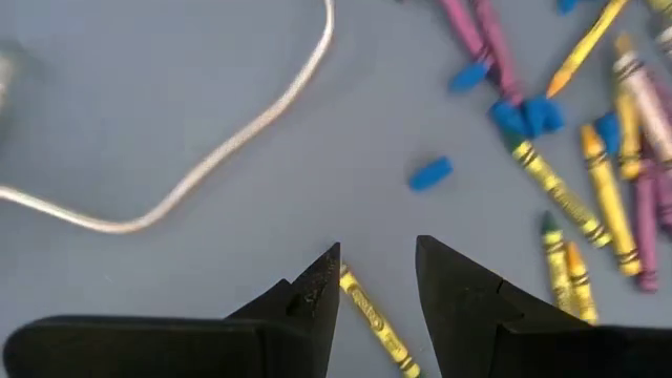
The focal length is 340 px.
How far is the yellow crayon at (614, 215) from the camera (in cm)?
20.1
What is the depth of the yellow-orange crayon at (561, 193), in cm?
20.3
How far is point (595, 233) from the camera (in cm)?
20.0
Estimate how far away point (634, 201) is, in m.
0.209
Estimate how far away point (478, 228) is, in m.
0.198
